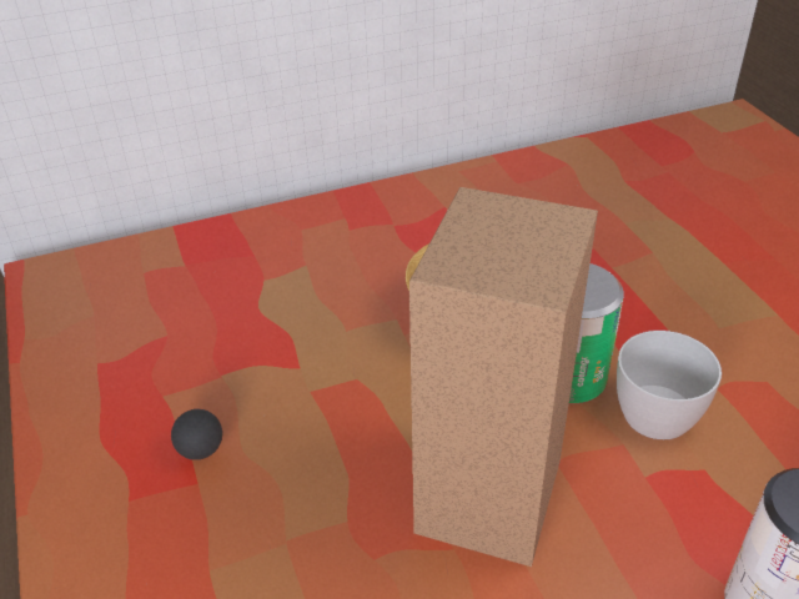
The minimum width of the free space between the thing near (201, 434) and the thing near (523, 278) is 0.179 metres.
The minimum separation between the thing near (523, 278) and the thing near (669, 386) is 0.064 metres.
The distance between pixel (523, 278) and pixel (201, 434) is 0.334 metres.
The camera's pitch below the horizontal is 40°.
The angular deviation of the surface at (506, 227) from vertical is 90°.
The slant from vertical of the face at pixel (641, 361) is 11°.
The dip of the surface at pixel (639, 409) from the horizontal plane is 82°.
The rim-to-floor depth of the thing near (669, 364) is 0.056 metres.
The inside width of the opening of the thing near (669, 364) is 0.080 metres.
